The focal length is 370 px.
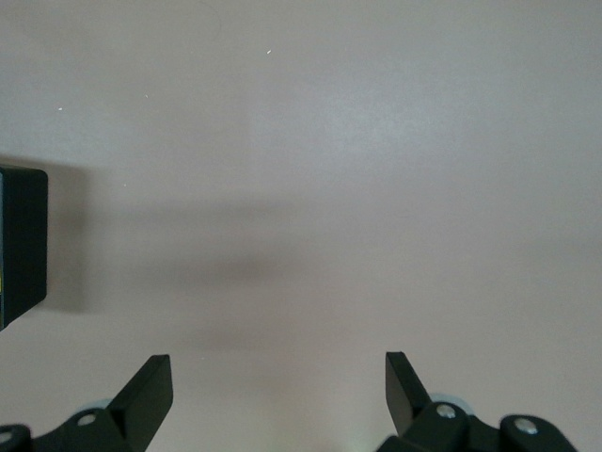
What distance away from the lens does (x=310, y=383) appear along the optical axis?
2.098 feet

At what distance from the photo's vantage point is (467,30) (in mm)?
528

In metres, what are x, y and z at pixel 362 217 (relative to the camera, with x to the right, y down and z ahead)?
(0.095, -0.015, 0.583)

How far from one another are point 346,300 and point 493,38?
18.02 inches

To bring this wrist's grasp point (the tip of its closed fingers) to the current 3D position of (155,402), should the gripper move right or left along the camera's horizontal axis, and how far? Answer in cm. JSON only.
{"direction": "left", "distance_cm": 4.4}

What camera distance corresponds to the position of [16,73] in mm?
554

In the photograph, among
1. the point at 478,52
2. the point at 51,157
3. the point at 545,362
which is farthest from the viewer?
the point at 545,362

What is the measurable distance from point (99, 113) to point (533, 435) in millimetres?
645

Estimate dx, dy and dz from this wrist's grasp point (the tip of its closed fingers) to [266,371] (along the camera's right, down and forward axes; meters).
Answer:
(-0.054, 0.193, 0.473)

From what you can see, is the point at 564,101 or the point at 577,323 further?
the point at 577,323

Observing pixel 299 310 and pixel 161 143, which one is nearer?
pixel 161 143

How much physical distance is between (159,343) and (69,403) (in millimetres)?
214

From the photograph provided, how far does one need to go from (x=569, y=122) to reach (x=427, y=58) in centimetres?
23.9

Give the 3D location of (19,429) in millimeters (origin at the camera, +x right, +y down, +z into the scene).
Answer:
(-77, 55, 99)

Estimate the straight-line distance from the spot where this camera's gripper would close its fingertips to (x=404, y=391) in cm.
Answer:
6.3

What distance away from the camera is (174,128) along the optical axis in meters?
0.564

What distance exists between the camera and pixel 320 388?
641 millimetres

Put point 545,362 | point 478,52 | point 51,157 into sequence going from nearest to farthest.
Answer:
point 478,52
point 51,157
point 545,362

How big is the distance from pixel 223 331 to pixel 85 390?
283mm

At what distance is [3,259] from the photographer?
1.617ft

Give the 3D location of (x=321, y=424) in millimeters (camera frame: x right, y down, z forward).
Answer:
(32, 356, 655)

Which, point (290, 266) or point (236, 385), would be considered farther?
point (236, 385)

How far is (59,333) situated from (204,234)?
0.321 meters

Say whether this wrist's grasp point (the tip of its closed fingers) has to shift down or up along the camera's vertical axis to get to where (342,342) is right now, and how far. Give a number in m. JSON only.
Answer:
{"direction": "down", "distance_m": 0.137}

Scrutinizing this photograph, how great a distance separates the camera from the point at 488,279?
59.7 centimetres

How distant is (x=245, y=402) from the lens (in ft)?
2.129

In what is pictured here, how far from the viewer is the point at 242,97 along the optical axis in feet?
1.815
